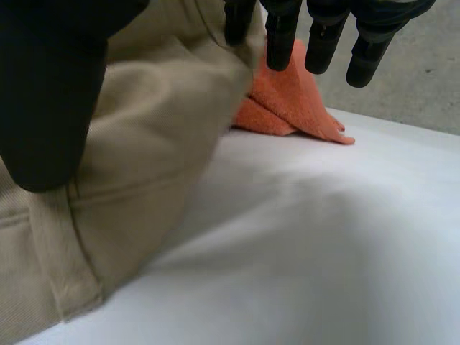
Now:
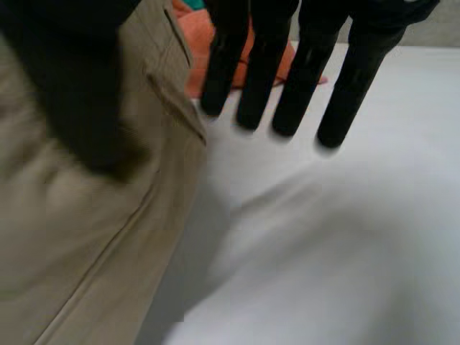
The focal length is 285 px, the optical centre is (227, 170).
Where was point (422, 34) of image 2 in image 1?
[454, 119]
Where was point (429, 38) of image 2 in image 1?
out of view
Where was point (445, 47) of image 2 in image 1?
out of view
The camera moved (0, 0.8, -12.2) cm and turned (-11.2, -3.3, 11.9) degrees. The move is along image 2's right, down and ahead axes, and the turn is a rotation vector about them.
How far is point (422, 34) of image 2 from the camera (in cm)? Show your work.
In image 1: (454, 119)
Lens distortion: small
Without the rotation = (454, 119) rotated by (11.2, 3.3, -11.9) degrees = (477, 0)
Shift in x = 477 - 422 = 55 px
Pixels from centre = 477 - 227 = 250 px
Depth = (focal length * move right - pixels from centre * move ahead) / shift = (285 * 0 - 250 * (-12.2)) / 55 = (0 - (-3050)) / 55 = 3050 / 55 = 55.5 cm
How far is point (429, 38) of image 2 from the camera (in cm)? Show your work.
In image 1: out of view, so can't triangulate
Depth by eye: about 54.5 cm
